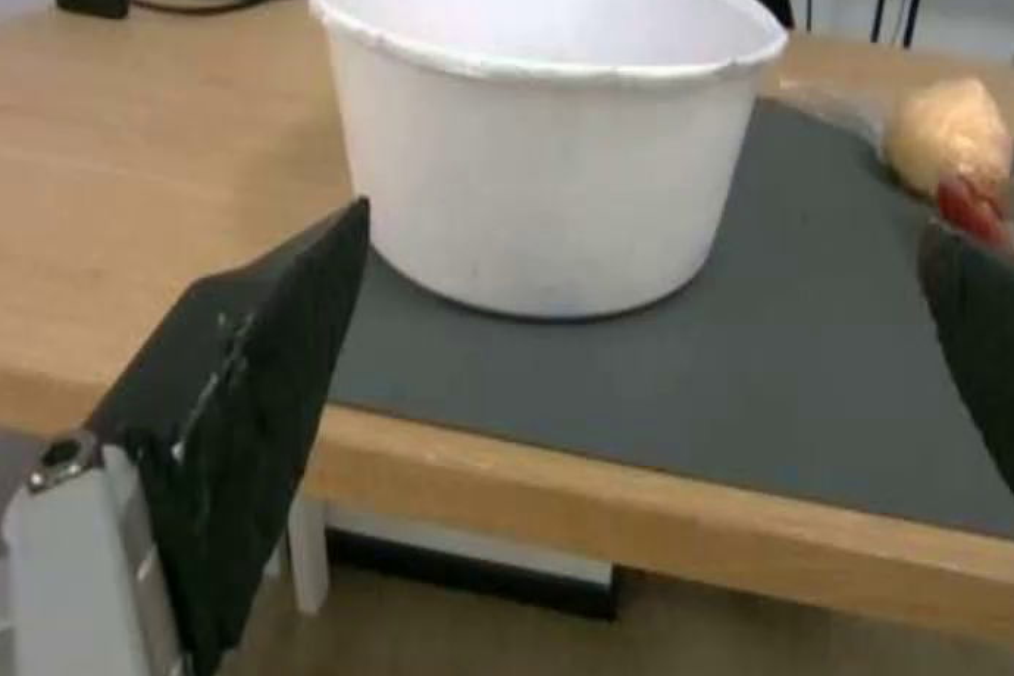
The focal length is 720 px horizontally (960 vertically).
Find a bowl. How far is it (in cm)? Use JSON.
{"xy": [543, 118], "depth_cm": 26.5}
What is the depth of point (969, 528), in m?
0.249
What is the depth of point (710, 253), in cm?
37.4
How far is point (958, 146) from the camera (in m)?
0.442
